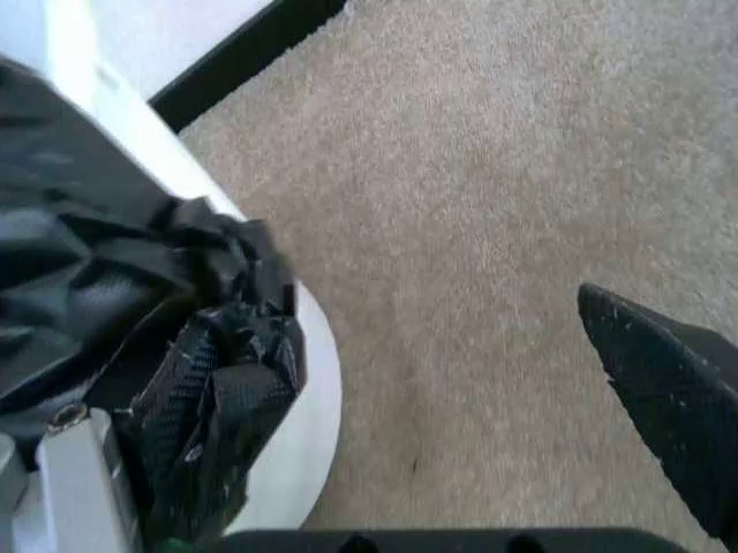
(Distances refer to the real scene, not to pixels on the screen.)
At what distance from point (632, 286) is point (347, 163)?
0.280 metres

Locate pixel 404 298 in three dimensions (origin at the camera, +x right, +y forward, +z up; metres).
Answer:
(0.037, 0.351, -0.014)

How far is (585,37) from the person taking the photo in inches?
13.79

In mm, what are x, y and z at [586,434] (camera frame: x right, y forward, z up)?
(161, 269, -84)

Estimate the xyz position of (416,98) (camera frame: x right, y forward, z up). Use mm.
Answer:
(57, 407, 148)

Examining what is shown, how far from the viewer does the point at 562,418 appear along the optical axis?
277 millimetres

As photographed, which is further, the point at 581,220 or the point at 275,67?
the point at 275,67

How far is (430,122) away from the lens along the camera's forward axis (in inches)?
15.42

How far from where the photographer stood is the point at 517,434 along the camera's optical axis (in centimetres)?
28.6

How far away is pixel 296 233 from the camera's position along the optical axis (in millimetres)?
419

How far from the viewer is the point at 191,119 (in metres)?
0.543

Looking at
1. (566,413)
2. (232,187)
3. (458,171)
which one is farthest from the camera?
(232,187)

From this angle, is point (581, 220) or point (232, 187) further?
point (232, 187)

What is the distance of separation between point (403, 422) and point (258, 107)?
36.4 cm

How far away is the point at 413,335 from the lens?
1.107ft

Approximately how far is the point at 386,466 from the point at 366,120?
0.276 meters

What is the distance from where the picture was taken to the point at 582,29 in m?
0.354

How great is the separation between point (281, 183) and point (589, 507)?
1.242 ft

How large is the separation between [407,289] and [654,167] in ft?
0.704

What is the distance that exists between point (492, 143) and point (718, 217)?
17.5 cm

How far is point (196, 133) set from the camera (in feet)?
1.760

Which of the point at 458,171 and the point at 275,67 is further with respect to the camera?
the point at 275,67

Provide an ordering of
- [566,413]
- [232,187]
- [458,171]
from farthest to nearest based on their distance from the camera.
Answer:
1. [232,187]
2. [458,171]
3. [566,413]
